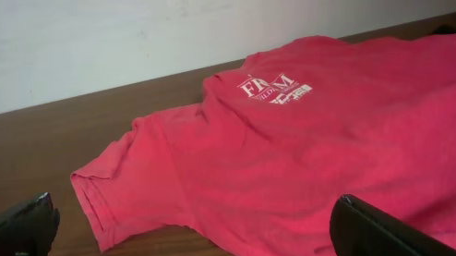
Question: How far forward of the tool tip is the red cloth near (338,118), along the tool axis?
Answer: about 26.5 centimetres

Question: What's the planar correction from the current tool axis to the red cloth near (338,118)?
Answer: right 18.3 centimetres, then down 11.0 centimetres

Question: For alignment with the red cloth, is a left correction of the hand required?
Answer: no

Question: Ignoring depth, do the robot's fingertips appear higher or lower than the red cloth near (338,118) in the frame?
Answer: lower

